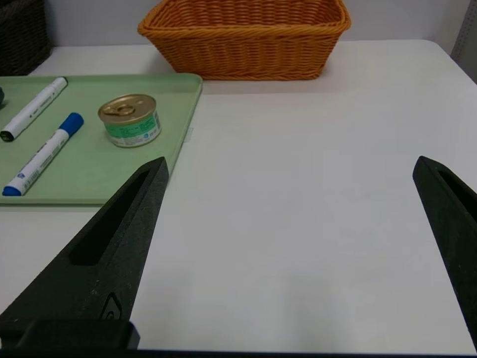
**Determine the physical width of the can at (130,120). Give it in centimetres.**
5.8 cm

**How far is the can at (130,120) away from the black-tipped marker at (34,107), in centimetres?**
18.0 cm

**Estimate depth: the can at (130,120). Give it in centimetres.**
35.3 cm

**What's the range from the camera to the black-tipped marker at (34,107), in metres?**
0.428 m

